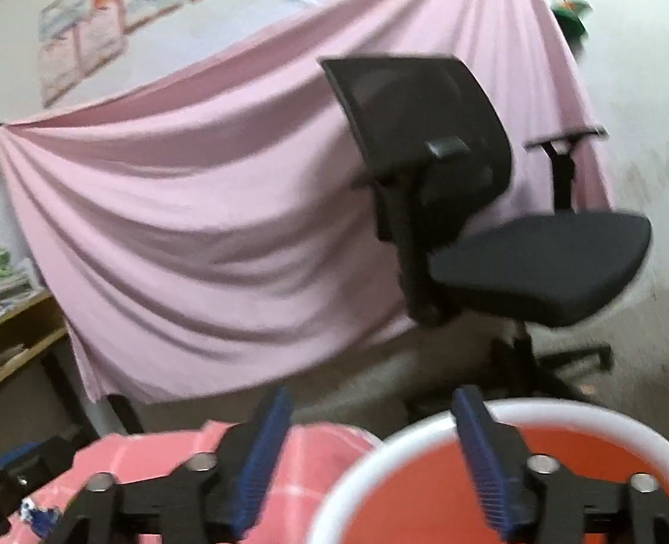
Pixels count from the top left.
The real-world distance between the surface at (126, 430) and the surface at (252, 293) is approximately 80 cm.
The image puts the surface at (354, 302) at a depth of 100 cm.
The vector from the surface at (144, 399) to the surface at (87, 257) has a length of 48 cm.
